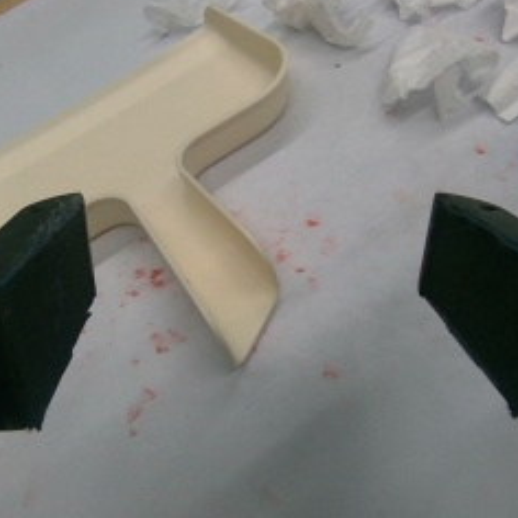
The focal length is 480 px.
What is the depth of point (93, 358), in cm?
16.1
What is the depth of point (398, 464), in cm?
12.1
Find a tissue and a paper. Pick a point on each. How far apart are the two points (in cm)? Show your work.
Tissue: pixel (440, 60), depth ≈ 19.1 cm
Paper: pixel (306, 18), depth ≈ 24.0 cm
Difference in the image plane ≈ 6.2 cm
Depth difference = 24.0 - 19.1 = 4.9 cm
Straight-line distance = √(difference in the image plane² + depth difference²) = √(6.2² + 4.9²) = 7.9 cm
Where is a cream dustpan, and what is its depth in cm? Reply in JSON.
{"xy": [124, 150], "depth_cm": 22.4}
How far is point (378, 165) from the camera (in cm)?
18.3
